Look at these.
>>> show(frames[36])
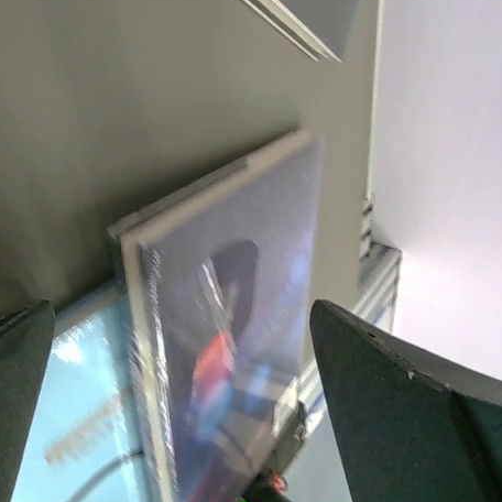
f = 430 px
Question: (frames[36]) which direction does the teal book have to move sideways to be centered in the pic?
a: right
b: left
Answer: a: right

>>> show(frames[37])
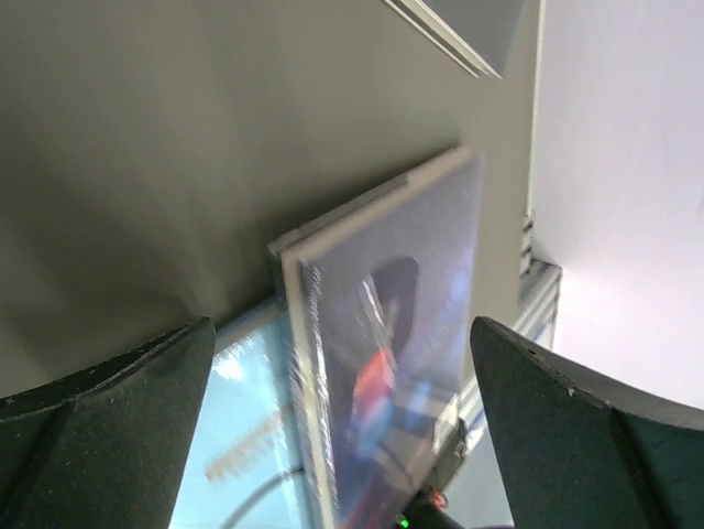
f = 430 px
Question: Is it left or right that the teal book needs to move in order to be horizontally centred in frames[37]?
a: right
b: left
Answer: a: right

